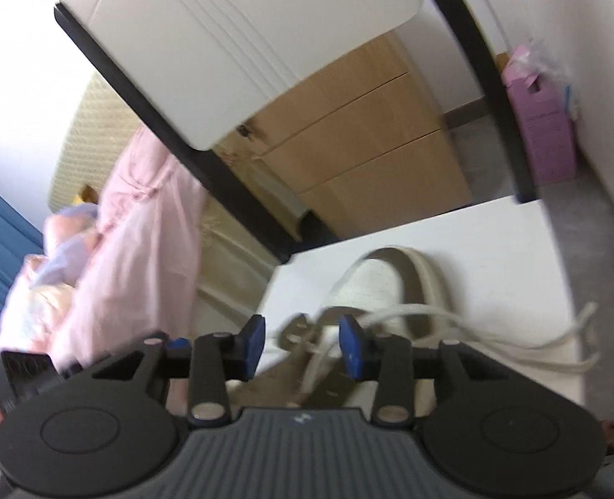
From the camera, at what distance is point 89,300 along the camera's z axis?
0.491 m

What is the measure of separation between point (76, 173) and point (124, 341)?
1.423 metres

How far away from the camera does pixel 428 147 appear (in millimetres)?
622

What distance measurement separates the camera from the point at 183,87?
27.4 cm

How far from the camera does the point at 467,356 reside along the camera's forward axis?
0.082m

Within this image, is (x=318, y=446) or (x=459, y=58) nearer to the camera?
(x=318, y=446)

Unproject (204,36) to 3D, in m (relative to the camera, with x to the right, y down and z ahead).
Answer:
(-0.092, -0.193, 0.224)

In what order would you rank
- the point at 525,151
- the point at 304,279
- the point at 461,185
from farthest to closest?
the point at 461,185 > the point at 304,279 > the point at 525,151

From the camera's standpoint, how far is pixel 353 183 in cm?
74.7

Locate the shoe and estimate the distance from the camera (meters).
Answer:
(387, 287), 0.222 meters

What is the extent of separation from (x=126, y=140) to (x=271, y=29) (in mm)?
1191

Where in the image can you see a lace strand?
(317, 362)

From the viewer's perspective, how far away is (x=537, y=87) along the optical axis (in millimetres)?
447

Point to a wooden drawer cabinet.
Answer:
(371,144)

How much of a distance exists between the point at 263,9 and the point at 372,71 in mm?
386

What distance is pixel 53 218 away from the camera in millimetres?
1010

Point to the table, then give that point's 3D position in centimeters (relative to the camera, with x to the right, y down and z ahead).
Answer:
[496, 237], at (16.7, -1.0, 23.9)

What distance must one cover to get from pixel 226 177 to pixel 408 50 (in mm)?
826

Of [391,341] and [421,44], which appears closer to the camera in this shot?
[391,341]

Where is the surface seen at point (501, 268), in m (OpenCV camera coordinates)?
(0.159, 0.016, 0.221)

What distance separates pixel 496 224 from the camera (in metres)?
0.246
